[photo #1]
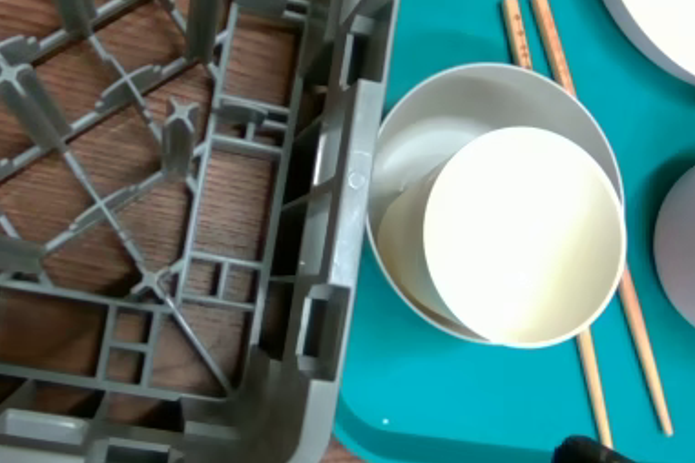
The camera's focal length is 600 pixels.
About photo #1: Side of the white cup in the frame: right.
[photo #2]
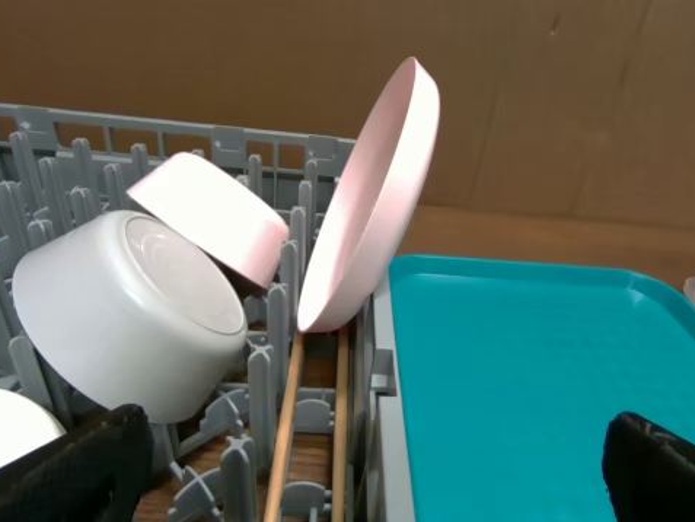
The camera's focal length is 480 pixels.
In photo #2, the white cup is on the left.
